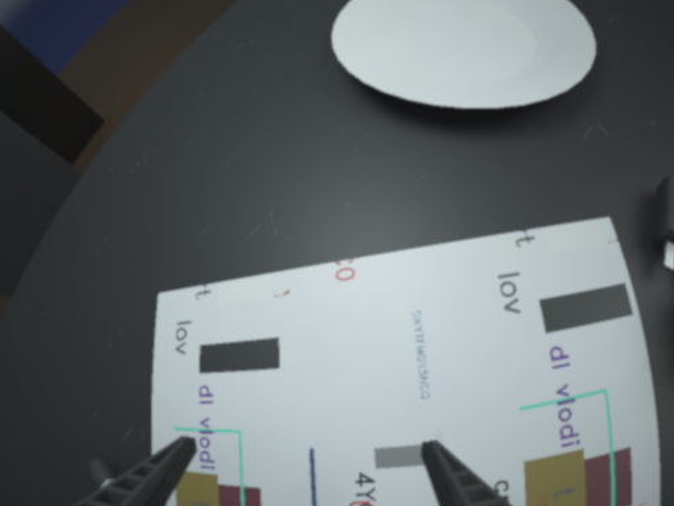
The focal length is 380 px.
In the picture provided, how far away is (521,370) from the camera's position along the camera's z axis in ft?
0.546

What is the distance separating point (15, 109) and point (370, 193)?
93.49 inches

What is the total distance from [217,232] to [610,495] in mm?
287

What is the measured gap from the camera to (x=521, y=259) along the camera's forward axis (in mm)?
188

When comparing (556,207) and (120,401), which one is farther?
(120,401)

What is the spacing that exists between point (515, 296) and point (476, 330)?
2.8 cm

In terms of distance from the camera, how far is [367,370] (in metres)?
0.188

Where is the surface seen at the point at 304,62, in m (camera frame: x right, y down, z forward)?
(-0.026, -0.167, 0.303)

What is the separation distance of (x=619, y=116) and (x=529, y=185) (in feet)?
0.336

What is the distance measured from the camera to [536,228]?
0.193m

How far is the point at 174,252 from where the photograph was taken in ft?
0.841

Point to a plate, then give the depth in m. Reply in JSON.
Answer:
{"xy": [464, 38], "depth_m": 0.261}

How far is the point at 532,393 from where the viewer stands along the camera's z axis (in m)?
0.160

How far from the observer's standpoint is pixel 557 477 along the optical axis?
0.139 meters

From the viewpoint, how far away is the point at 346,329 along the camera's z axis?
20.0 cm

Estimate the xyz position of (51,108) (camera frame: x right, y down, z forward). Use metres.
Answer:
(-1.683, -0.904, 1.697)

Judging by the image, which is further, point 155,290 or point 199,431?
point 155,290
